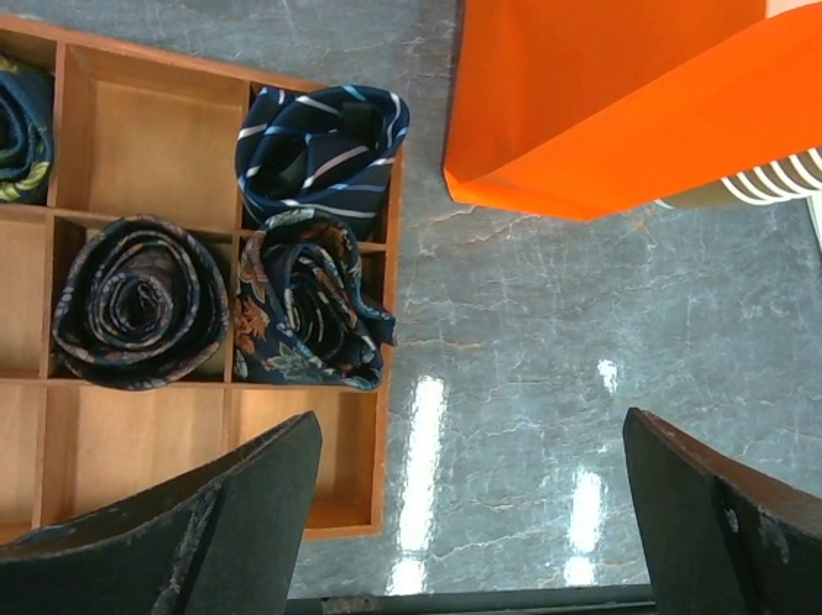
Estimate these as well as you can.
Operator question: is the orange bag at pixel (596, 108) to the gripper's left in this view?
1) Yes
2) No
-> 2
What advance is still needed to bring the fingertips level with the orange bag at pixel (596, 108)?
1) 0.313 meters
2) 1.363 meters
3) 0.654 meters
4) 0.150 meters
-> 4
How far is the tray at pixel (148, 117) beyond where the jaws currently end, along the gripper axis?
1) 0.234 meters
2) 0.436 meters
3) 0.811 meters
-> 1
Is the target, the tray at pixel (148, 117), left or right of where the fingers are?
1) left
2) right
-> 1
